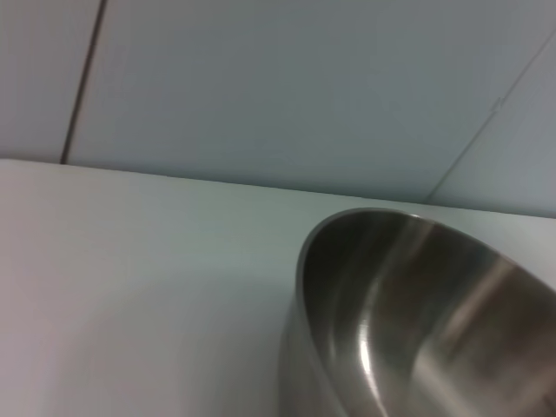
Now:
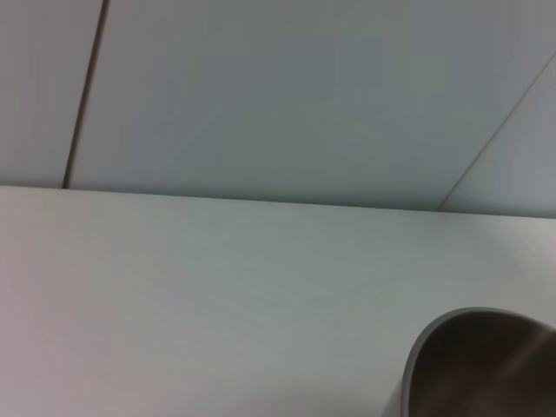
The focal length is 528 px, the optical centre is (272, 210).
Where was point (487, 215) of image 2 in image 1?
[475, 211]
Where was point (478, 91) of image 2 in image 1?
[469, 85]
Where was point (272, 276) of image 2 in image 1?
[266, 256]
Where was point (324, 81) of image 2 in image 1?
[321, 67]
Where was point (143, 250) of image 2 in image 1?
[140, 225]
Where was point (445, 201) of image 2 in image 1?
[433, 195]
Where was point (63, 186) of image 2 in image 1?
[62, 161]
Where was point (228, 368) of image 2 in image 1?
[223, 339]
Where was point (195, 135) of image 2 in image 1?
[194, 116]
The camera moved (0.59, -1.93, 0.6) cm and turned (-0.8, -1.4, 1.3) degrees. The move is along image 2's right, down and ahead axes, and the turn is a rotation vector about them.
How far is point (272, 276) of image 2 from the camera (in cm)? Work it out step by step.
Same point in image 1: (266, 256)
Lens distortion: small
Without the rotation = (266, 256) rotated by (0.8, 1.4, -1.3) degrees = (280, 249)
Shift in y = 249 - 276 = -27 px
Pixels from centre = 249 - 210 = 39 px
Depth = (focal length × move down - pixels from centre × move ahead) / shift = (528 × (-1.93) - 39 × 0.6) / (-27) = (-1019.04 - 23.4) / (-27) = -1042.44 / (-27) = 38.6 cm
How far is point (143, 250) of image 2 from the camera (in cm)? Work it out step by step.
Same point in image 1: (140, 225)
Lens distortion: small
Without the rotation = (140, 225) rotated by (0.8, 1.4, -1.3) degrees = (154, 220)
Shift in y = 220 - 250 = -30 px
Pixels from centre = 220 - 210 = 10 px
Depth = (focal length × move down - pixels from centre × move ahead) / shift = (528 × (-1.93) - 10 × 0.6) / (-30) = (-1019.04 - 6) / (-30) = -1025.04 / (-30) = 34.2 cm
